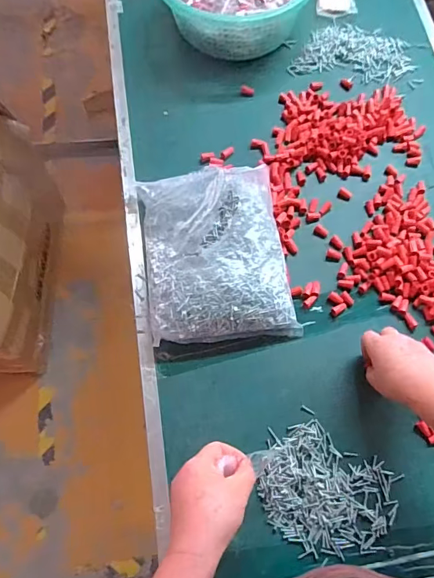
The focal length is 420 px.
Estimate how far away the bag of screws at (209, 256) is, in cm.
59.9
